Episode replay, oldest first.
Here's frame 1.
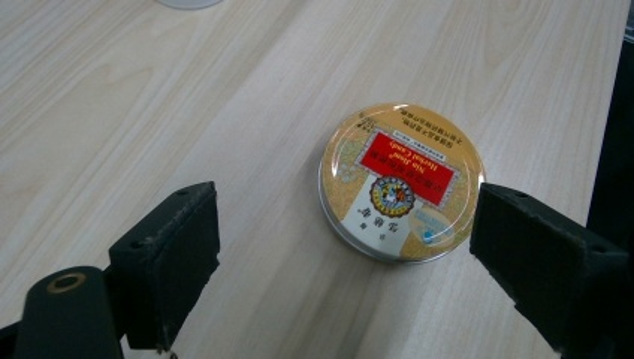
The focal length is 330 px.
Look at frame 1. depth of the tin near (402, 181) 13.5 cm
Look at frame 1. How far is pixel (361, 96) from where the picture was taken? 17.7 cm
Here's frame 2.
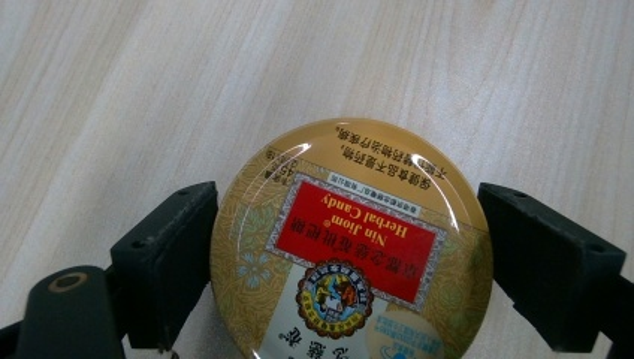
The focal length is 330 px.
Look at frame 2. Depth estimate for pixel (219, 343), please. 9.8 cm
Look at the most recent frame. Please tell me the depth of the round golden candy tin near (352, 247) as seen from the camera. 8.1 cm
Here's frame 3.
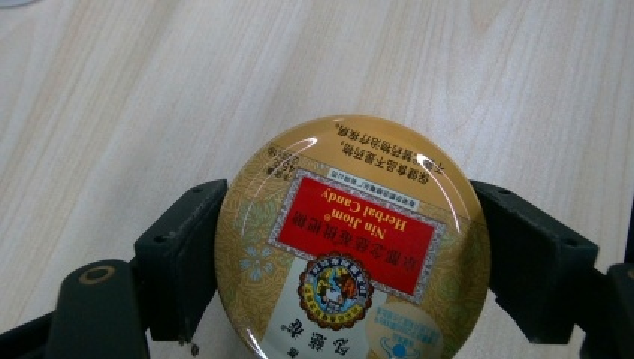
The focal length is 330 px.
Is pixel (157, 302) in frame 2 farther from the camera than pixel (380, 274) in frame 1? No
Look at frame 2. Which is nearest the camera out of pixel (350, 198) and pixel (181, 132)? Pixel (350, 198)
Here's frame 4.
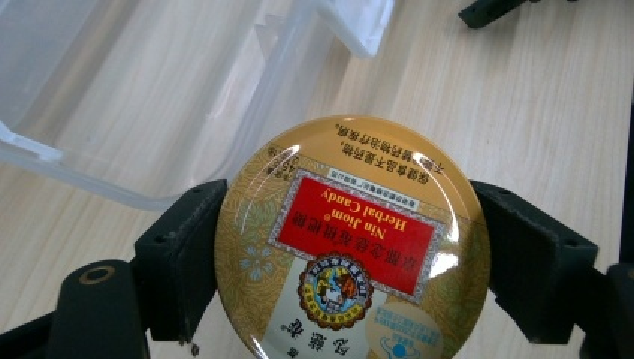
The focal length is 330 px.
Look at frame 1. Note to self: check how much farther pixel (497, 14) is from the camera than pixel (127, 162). 4.8 cm
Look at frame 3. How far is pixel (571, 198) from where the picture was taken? 11.3 cm
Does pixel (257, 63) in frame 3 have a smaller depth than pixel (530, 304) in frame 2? No
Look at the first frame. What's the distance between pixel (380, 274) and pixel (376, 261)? 0.6 cm
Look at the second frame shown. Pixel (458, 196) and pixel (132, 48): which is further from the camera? Pixel (132, 48)
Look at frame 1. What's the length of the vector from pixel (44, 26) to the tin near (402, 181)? 21.6 cm
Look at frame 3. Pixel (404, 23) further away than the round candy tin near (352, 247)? Yes
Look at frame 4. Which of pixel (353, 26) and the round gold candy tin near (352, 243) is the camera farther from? Pixel (353, 26)
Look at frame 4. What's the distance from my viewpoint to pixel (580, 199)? 22.0 cm
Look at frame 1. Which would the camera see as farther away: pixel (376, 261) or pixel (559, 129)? Pixel (559, 129)
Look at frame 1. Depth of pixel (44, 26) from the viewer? 18.4 cm
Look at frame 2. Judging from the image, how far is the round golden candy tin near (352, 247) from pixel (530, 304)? 4.2 cm
